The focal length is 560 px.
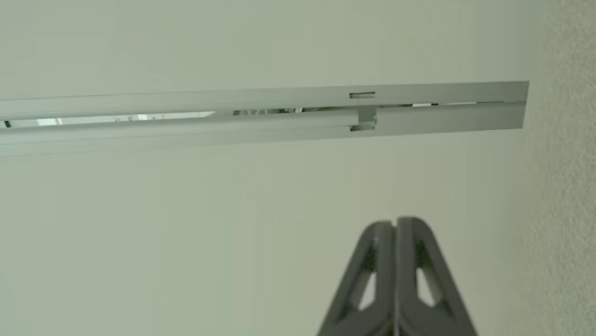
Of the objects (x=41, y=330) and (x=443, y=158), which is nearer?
(x=443, y=158)

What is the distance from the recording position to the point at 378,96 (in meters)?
0.769

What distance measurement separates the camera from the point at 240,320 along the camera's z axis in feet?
3.130

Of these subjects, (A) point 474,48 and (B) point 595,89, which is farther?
(A) point 474,48

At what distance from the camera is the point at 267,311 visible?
3.100 ft

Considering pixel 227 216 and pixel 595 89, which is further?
pixel 227 216

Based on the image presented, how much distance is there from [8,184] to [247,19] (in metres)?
0.421

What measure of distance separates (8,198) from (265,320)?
1.401 feet

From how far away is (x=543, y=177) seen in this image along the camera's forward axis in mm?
353

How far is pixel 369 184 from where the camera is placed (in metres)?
0.832

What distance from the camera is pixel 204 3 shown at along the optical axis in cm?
73.2

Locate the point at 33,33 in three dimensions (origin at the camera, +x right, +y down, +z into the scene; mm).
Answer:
(-332, -170, 768)

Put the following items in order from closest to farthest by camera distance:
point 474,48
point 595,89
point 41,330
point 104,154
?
1. point 595,89
2. point 474,48
3. point 104,154
4. point 41,330

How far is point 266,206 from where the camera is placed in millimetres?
856

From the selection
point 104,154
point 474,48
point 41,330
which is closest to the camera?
point 474,48

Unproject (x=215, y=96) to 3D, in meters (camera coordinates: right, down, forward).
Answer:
(-0.108, -0.095, 0.788)

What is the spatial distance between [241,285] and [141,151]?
0.268 meters

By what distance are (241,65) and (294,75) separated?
71 millimetres

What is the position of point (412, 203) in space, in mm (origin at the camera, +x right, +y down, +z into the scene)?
(175, 54, 836)

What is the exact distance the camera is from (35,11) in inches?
29.64

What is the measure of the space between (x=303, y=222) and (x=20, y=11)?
1.519ft

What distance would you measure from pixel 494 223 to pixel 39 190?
0.677m

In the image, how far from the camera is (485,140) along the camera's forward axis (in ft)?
2.585
